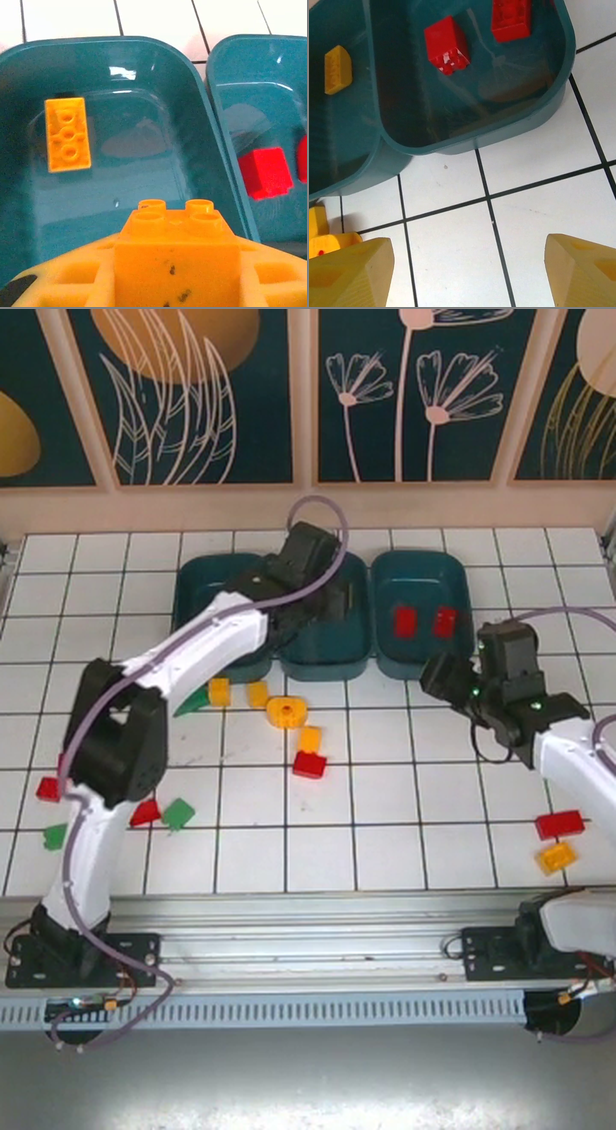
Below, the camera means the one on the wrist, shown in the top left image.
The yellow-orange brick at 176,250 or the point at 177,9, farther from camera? the point at 177,9
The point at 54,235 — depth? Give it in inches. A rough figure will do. 8 inches
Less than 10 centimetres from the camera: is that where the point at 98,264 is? yes
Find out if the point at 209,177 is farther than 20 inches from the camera no
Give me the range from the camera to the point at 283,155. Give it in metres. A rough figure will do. 0.23 metres
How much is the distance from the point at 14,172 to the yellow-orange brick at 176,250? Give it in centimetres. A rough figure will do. 19 centimetres
